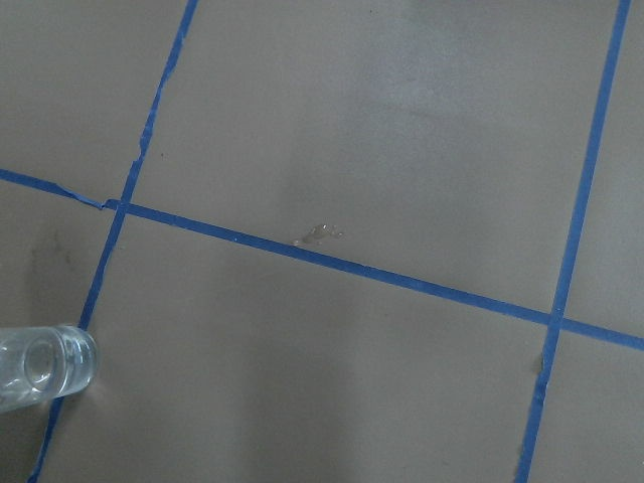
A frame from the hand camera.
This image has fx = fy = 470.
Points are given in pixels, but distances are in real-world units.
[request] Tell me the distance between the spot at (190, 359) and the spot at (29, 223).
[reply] 20.3 centimetres.
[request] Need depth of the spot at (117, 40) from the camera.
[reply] 46.0 centimetres.
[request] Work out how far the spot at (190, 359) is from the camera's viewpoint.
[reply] 41.3 centimetres.
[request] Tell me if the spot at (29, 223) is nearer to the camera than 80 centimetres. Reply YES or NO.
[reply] YES.
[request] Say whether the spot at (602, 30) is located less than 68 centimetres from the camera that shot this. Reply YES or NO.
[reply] YES.
